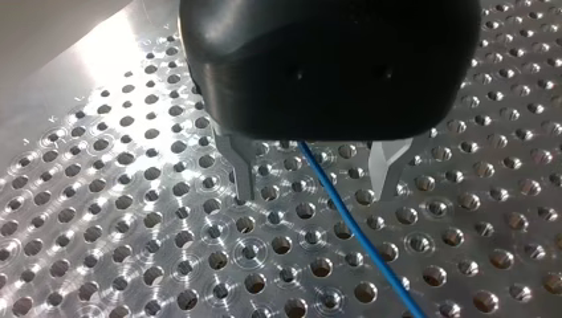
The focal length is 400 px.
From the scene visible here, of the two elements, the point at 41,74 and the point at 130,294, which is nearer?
the point at 130,294

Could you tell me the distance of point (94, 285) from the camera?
17.6 centimetres

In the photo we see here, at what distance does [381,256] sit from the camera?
0.169 metres

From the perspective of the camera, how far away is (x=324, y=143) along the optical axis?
0.207 m

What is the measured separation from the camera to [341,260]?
0.171 meters

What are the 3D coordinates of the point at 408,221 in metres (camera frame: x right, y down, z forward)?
(0.056, 0.023, 0.184)

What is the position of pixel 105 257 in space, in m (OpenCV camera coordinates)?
(-0.082, 0.039, 0.184)

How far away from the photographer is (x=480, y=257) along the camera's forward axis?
0.165m

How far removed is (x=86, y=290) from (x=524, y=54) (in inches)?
10.19

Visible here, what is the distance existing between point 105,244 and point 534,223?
0.191 meters

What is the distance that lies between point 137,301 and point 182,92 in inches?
5.02

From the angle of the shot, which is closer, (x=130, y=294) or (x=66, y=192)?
(x=130, y=294)

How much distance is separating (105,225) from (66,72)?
131 millimetres

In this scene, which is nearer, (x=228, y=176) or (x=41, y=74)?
(x=228, y=176)

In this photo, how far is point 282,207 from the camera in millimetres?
189

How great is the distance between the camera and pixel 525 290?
156 millimetres

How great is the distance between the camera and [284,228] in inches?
7.18
